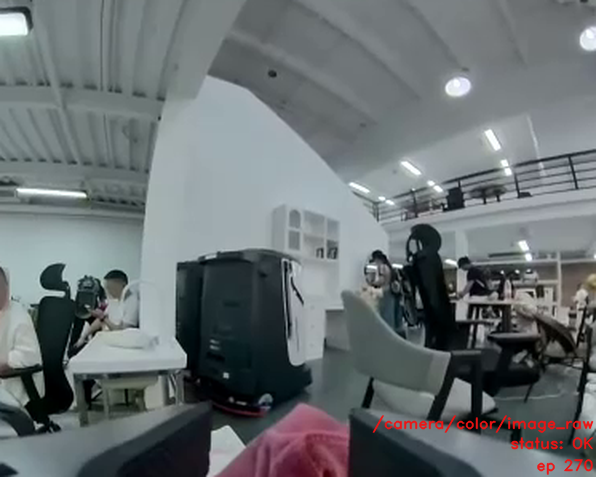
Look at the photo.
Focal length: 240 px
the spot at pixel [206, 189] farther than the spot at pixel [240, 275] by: 3.6 ft.
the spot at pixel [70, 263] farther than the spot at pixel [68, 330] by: 7.3 ft.
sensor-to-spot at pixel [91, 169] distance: 9.3 ft.
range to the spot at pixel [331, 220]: 11.3 ft.
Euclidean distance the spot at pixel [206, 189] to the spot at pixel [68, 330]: 6.2 ft.
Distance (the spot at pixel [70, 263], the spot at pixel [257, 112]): 12.8 ft.
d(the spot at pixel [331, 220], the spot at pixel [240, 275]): 7.4 ft.
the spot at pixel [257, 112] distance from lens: 10.7 ft.
